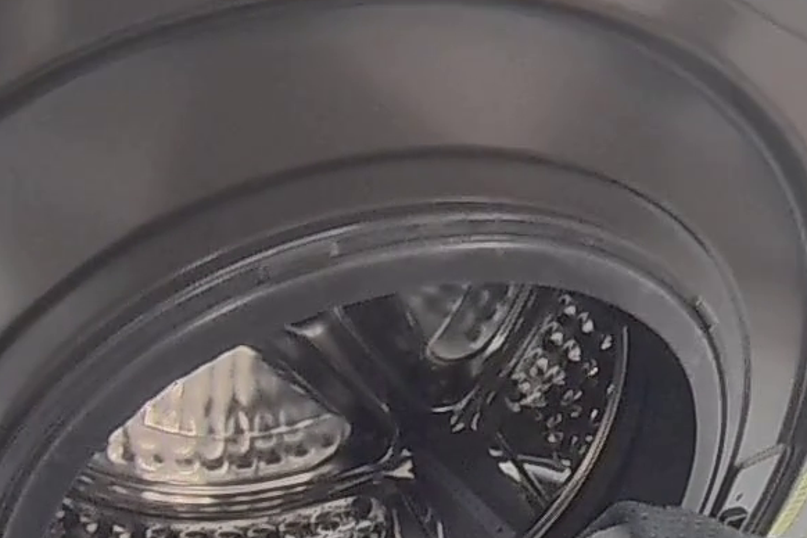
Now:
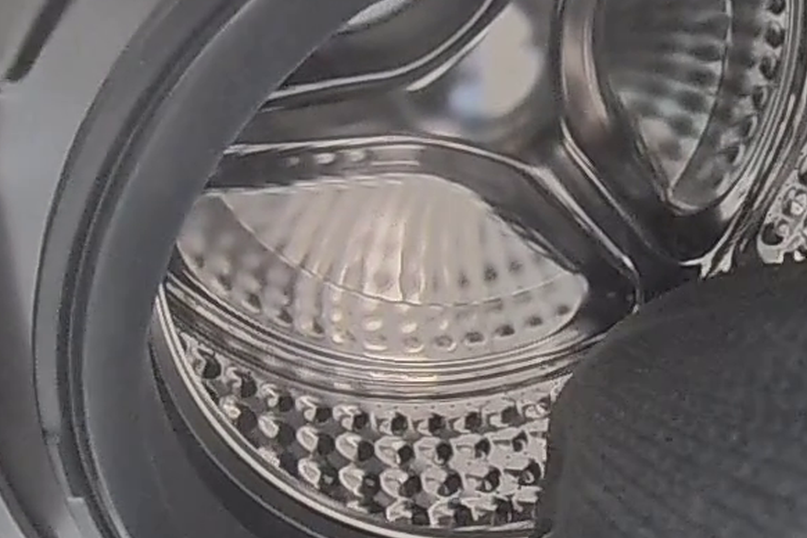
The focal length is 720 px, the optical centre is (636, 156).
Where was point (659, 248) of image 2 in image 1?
[414, 396]
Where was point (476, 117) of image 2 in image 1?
hidden
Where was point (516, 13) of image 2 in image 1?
hidden
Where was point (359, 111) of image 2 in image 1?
hidden
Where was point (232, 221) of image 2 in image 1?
hidden
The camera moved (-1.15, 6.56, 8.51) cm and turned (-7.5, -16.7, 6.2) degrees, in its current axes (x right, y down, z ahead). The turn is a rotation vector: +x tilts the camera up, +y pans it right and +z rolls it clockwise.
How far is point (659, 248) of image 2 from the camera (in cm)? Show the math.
Match in image 1: (414, 396)
Lens distortion: too large to triangulate
Depth ≈ 55.8 cm
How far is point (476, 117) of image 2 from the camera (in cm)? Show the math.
Match in image 1: hidden, so can't triangulate
Depth ≈ 44.4 cm
